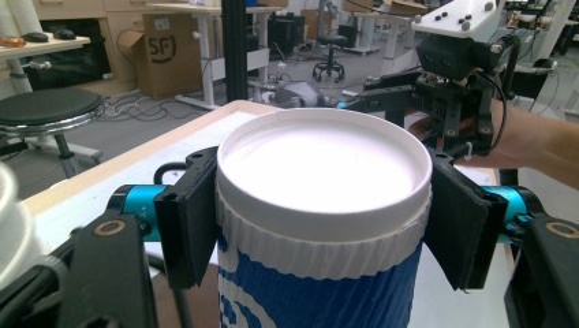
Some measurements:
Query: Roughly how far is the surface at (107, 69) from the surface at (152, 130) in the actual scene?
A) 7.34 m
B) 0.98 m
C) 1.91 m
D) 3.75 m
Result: B
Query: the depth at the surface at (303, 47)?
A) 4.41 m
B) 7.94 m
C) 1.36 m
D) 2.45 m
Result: A
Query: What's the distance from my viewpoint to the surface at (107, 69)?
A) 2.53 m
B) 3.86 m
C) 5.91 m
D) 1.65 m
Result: A
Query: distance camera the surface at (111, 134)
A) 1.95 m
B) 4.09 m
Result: A
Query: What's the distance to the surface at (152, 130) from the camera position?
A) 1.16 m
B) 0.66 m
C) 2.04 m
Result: C
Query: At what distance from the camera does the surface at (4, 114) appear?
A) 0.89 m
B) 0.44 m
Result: A
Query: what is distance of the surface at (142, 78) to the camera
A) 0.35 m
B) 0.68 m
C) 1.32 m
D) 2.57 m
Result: D
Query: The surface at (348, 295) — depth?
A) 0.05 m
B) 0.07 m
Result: B
